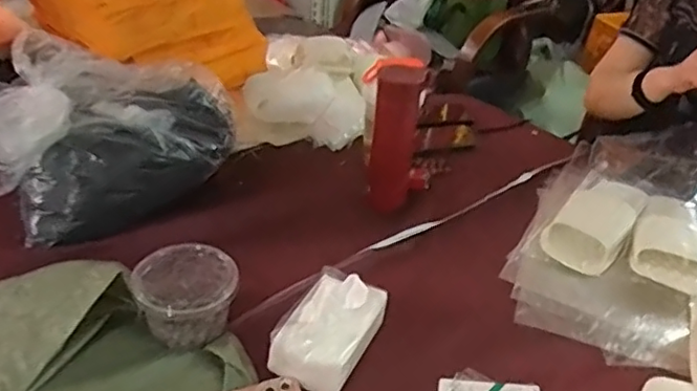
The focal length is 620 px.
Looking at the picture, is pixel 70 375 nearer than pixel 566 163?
Yes

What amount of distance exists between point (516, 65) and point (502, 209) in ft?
3.46

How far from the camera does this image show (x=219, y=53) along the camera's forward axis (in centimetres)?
117.9

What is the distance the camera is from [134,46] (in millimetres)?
1084

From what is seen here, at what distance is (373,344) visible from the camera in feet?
2.39

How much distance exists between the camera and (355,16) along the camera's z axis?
6.705 feet

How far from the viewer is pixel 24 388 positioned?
2.136 feet

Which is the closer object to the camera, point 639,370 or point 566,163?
point 639,370

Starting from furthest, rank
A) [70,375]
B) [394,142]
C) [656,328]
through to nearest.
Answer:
[394,142] > [656,328] > [70,375]

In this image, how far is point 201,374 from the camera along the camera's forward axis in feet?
2.22

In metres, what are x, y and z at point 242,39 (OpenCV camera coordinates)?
(-0.198, -0.293, 1.208)

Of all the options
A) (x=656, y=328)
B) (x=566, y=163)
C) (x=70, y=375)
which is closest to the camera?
(x=70, y=375)

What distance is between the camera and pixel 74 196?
795mm

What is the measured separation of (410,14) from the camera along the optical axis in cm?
191.7

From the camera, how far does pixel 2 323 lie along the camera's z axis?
0.70m

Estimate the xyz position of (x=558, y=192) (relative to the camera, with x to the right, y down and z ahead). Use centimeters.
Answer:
(33.7, -0.5, 98.6)

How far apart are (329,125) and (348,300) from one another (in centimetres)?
45.9

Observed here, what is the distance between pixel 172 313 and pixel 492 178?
1.839 feet

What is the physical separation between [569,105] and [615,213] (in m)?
1.15

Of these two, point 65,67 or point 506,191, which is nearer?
point 65,67

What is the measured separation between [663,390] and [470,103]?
71.8cm

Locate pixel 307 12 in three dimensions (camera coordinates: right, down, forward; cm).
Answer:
(-13.6, -62.5, 218.6)

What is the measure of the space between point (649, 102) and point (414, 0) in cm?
101.6
